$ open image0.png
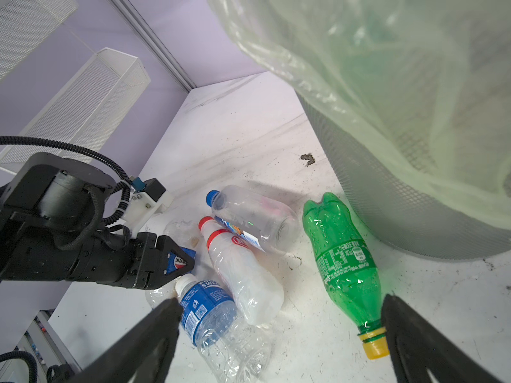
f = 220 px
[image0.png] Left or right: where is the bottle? right
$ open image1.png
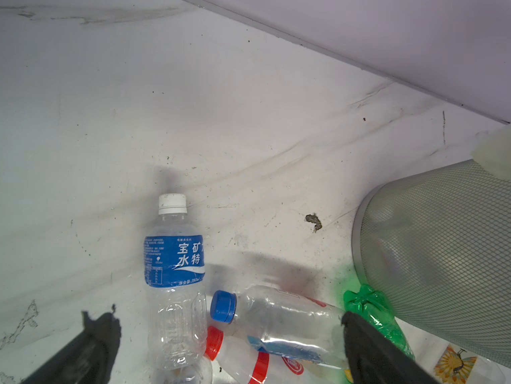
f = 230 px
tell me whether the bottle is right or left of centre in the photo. left
